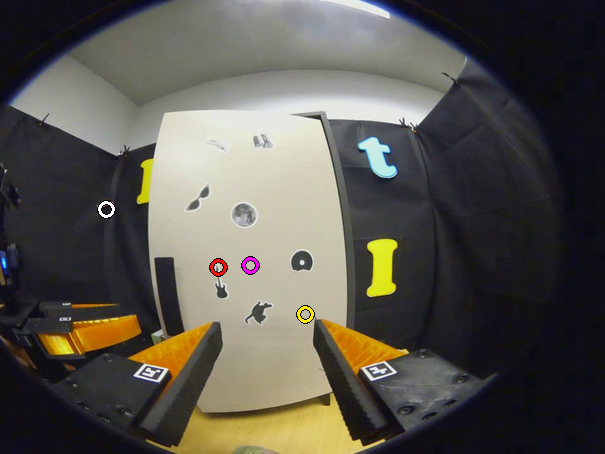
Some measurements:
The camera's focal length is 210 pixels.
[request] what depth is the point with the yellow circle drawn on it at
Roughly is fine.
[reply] 15 in
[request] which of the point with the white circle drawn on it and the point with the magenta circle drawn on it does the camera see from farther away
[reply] the point with the white circle drawn on it
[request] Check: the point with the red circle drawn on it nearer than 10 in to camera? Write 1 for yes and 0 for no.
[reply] 0
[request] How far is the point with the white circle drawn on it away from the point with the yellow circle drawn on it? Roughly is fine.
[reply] 53 in
